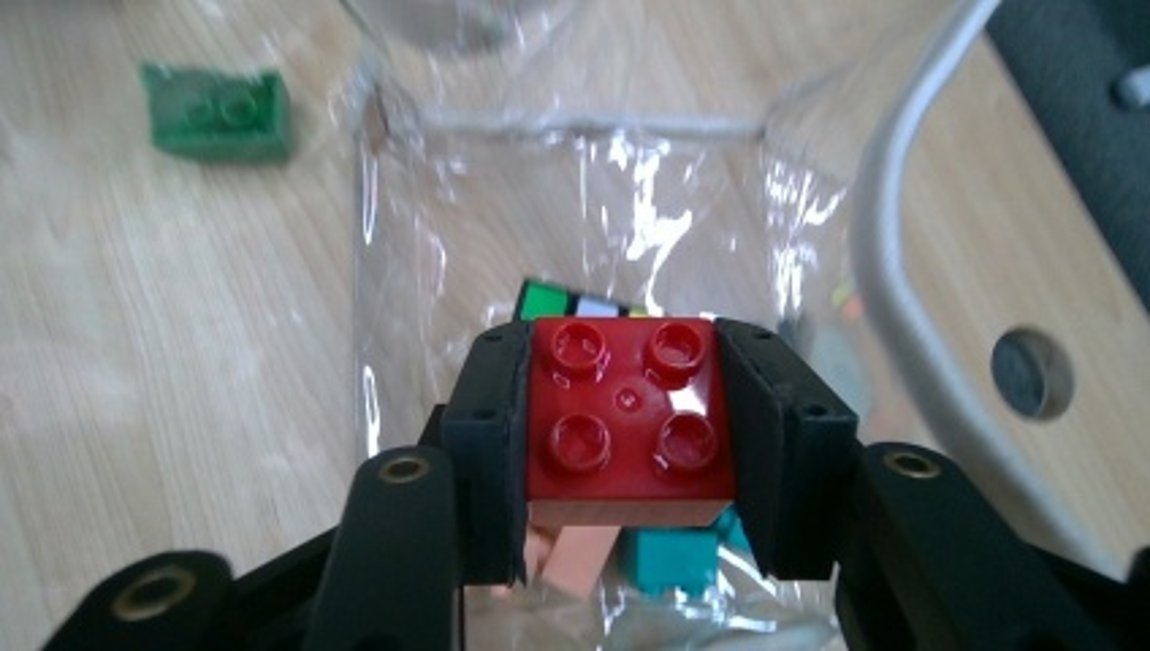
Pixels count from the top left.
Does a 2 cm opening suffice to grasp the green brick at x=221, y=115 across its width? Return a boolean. False
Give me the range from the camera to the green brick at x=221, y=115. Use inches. 9.2 in
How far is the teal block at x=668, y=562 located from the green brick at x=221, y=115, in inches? 9.7 in
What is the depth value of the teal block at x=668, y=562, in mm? 221 mm
